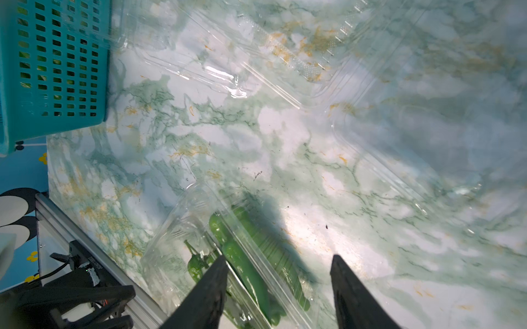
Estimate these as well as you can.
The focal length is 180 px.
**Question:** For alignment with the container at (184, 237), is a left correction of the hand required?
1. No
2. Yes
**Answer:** 2

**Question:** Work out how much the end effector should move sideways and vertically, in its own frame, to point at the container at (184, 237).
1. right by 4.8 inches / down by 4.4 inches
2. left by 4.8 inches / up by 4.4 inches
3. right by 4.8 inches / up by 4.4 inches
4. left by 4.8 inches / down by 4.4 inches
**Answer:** 4

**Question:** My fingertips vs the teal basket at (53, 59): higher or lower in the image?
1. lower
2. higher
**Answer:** 1

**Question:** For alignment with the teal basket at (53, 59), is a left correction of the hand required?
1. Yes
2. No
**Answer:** 1

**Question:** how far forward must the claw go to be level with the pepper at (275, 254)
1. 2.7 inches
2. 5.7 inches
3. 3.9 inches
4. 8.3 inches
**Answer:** 1

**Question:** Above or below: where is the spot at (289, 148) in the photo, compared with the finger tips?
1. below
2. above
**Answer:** 2

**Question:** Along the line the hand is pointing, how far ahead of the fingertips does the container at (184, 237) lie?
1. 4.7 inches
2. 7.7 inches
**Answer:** 1

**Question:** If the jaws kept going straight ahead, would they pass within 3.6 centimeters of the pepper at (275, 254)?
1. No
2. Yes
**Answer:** 1

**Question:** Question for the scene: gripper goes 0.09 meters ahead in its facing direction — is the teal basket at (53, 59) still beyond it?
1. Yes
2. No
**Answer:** 1

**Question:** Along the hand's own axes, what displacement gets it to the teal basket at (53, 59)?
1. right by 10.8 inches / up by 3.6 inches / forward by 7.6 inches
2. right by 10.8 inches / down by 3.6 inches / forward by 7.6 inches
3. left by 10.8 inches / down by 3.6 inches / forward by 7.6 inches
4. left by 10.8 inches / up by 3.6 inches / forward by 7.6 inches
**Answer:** 4

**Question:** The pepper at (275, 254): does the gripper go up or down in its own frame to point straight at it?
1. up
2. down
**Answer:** 2

